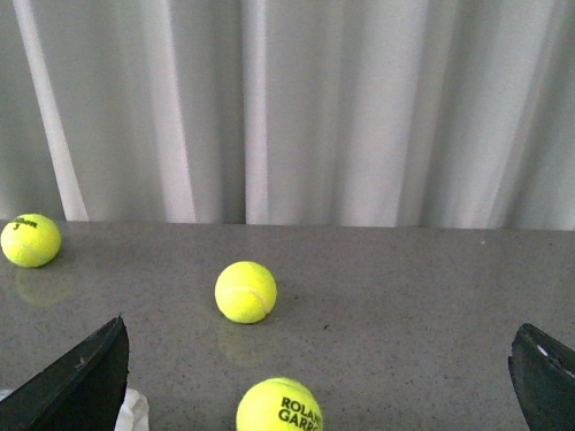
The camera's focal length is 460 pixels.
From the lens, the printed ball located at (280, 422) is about 325 mm away.
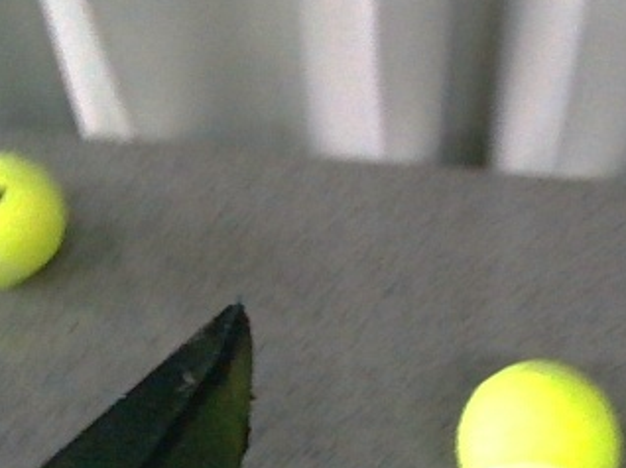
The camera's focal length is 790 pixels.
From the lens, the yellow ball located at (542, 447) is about 301 mm away.
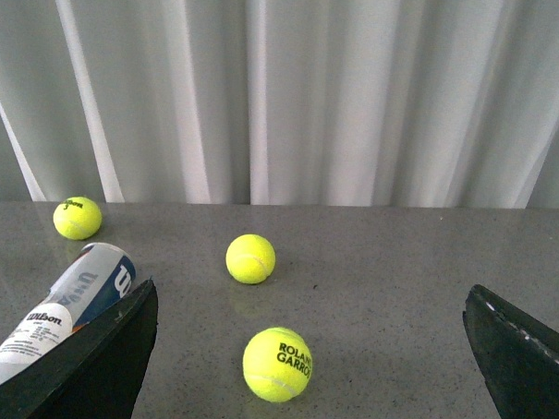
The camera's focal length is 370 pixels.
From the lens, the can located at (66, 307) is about 375 mm away.
